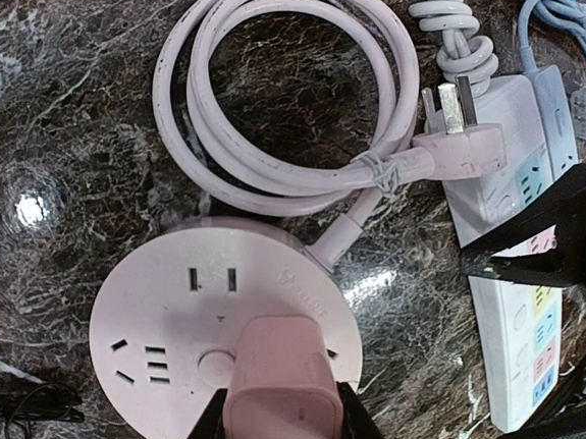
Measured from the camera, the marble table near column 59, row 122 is 4.5 inches away.
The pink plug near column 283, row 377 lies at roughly 2.9 inches from the camera.
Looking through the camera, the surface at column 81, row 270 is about 5.0 inches away.
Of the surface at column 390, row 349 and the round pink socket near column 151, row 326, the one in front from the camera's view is the round pink socket near column 151, row 326.
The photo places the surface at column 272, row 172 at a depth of 4.6 inches.
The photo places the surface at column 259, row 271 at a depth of 4.2 inches.
